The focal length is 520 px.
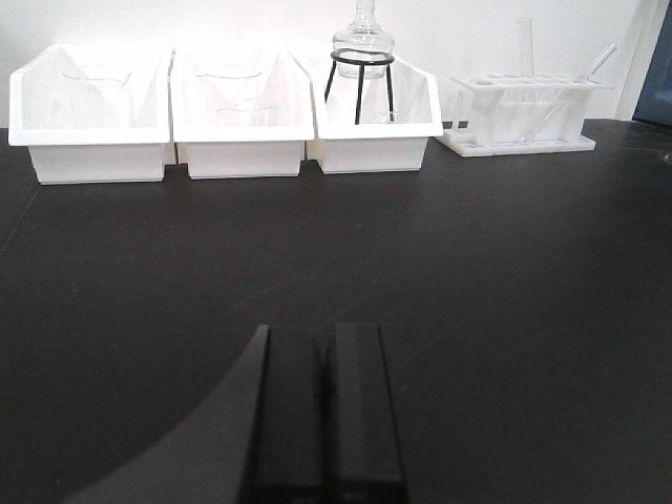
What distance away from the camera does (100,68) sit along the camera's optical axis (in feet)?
2.277

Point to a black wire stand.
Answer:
(362, 62)

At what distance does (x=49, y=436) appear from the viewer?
0.942 feet

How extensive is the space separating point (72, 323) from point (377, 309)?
0.731 feet

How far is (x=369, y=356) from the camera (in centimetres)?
9.8

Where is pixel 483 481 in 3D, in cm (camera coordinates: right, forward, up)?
(8.4, 27.3, -13.2)

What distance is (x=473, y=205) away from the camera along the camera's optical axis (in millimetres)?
582

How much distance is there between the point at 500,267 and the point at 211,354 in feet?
0.882

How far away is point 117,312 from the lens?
1.264 feet

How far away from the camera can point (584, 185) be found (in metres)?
0.650

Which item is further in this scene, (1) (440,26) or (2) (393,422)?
(1) (440,26)

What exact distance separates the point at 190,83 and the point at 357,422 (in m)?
0.633

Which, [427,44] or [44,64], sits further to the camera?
[427,44]

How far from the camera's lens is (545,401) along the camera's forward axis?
1.080 feet

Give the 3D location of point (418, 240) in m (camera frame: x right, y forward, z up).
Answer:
(0.093, 0.504, -0.012)

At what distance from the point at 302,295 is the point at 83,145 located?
296 mm

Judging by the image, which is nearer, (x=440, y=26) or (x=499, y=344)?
(x=499, y=344)

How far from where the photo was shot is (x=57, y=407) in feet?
0.999
